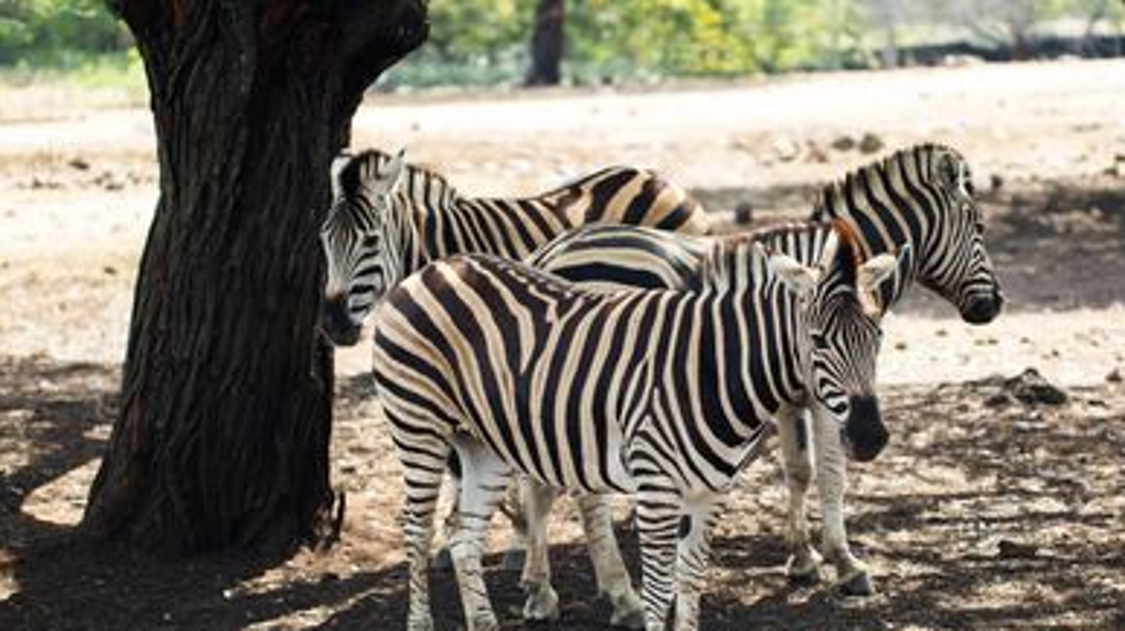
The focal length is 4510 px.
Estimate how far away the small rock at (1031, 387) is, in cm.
2545.3
